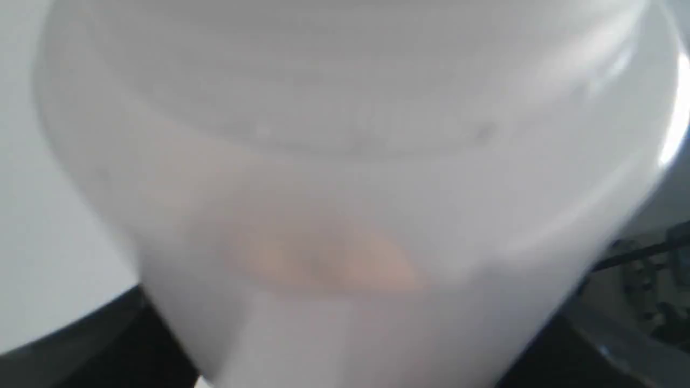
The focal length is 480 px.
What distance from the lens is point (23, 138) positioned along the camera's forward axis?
0.33 m

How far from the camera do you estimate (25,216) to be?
0.32 m

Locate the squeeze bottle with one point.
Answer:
[345,162]

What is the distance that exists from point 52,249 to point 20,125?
0.297ft

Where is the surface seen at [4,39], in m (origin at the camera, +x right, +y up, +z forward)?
(-0.246, 0.103, 0.347)

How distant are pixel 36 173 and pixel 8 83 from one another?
69 mm

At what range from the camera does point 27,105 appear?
1.126 feet

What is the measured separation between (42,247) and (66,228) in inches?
0.79

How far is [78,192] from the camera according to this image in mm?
330

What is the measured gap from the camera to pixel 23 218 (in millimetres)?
316

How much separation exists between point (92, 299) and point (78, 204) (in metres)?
0.07

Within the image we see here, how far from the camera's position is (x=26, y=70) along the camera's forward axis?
0.35 m

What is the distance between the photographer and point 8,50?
34.7cm

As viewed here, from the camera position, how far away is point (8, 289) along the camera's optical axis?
296mm

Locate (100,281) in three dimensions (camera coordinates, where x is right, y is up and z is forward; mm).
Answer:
(-171, -69, 338)
